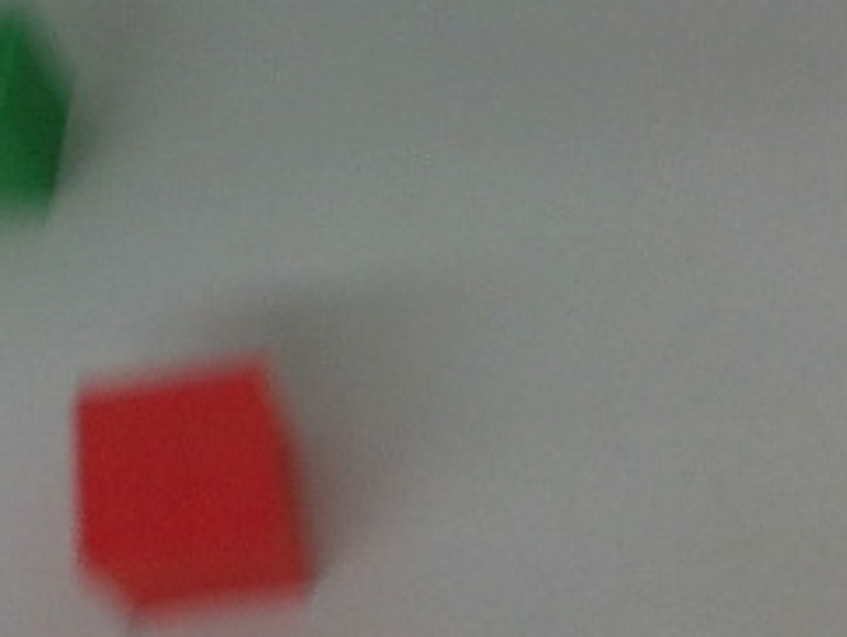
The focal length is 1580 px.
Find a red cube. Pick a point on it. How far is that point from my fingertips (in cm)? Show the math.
Where the fingertips would meet: pixel (407, 632), depth ≈ 11.9 cm
Red cube: pixel (190, 523), depth ≈ 38.6 cm
Forward = object depth - fingertip depth = 38.6 - 11.9 = 26.7 cm
Right of the fingertips ≈ -3.8 cm
Down from the fingertips ≈ 4.5 cm
Total distance = sqrt(forward^2 + right^2 + down^2) = sqrt(26.7^2 + (-3.8)^2 + 4.5^2) = 27.3 cm
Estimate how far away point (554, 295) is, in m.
0.46
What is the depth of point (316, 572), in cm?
42.4
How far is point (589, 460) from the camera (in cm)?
43.2
